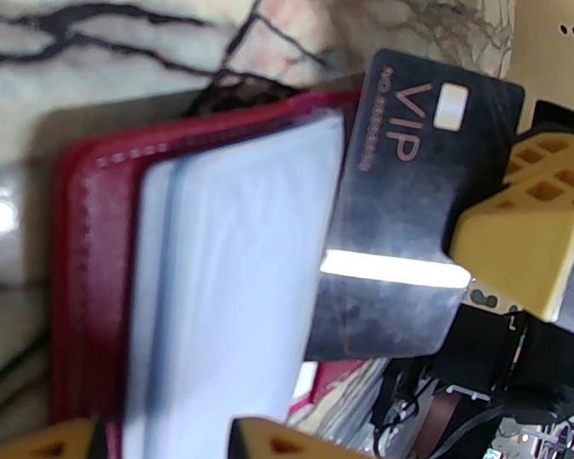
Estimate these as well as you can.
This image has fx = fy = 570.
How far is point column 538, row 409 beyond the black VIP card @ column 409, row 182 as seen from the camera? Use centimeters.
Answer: 21.0 cm.
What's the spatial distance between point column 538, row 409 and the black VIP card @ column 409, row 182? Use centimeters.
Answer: 29.5 cm.
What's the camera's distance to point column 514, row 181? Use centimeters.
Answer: 15.8 cm.
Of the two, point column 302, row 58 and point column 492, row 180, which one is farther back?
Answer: Point column 492, row 180.
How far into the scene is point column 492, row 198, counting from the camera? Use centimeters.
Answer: 15.2 cm.
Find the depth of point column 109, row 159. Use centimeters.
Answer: 7.2 cm.
